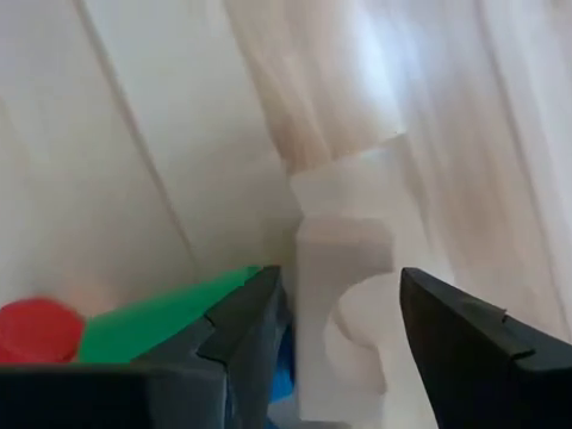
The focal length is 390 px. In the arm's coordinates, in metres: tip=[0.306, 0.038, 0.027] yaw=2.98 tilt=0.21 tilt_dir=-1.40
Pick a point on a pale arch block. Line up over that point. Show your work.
Pale arch block: pixel (348, 299)
Where the gripper would land: (344, 275)
Error right in the picture: about 0.001 m
Error up in the picture: about -0.008 m
Picture right, in the arm's axes = (cos(yaw), sin(yaw)) = (cos(2.98), sin(2.98)) = (-0.987, 0.161)
Picture up, in the arm's axes = (-sin(yaw), cos(yaw)) = (-0.161, -0.987)
Move = error right * picture right + error up * picture up = 0.001 * (-0.987, 0.161) + (-0.008) * (-0.161, -0.987) = (0.000, 0.008) m
Target = tip + move = (0.306, 0.038) + (0.000, 0.008) = (0.306, 0.046) m
Distance to move = sqrt(0.000^2 + 0.008^2) = 0.008 m
Lined up already (within 0.02 m)? 0.008 < 0.02, so yes
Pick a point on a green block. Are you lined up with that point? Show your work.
Green block: pixel (165, 318)
Where the gripper would land: (344, 275)
Error right in the picture: about -0.058 m
Error up in the picture: about -0.017 m
Picture right, in the arm's axes = (cos(yaw), sin(yaw)) = (cos(2.98), sin(2.98)) = (-0.987, 0.161)
Picture up, in the arm's axes = (-sin(yaw), cos(yaw)) = (-0.161, -0.987)
Move = error right * picture right + error up * picture up = -0.058 * (-0.987, 0.161) + (-0.017) * (-0.161, -0.987) = (0.060, 0.007) m
Target = tip + move = (0.306, 0.038) + (0.060, 0.007) = (0.366, 0.045) m
Distance to move = sqrt(0.060^2 + 0.007^2) = 0.060 m
Lined up (within 0.02 m)? 0.060 >= 0.02, so no
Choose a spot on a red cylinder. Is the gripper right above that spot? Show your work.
Red cylinder: pixel (31, 330)
Where the gripper would land: (344, 275)
Error right in the picture: about -0.108 m
Error up in the picture: about -0.024 m
Picture right, in the arm's axes = (cos(yaw), sin(yaw)) = (cos(2.98), sin(2.98)) = (-0.987, 0.161)
Picture up, in the arm's axes = (-sin(yaw), cos(yaw)) = (-0.161, -0.987)
Move = error right * picture right + error up * picture up = -0.108 * (-0.987, 0.161) + (-0.024) * (-0.161, -0.987) = (0.110, 0.006) m
Target = tip + move = (0.306, 0.038) + (0.110, 0.006) = (0.416, 0.044) m
Distance to move = sqrt(0.110^2 + 0.006^2) = 0.110 m
Lined up (within 0.02 m)? 0.110 >= 0.02, so no
